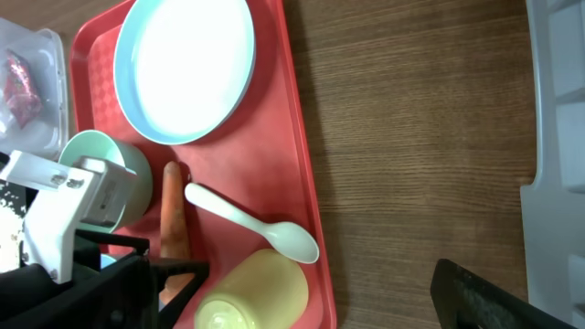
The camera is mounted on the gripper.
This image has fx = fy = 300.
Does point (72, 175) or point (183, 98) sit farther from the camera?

point (183, 98)

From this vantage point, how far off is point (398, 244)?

24.6 cm

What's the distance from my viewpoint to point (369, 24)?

25.8 cm

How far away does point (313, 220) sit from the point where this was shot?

25.9 cm

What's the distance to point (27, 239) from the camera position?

18.4 cm

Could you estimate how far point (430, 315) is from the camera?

23.6 cm

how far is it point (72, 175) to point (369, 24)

25.4 cm

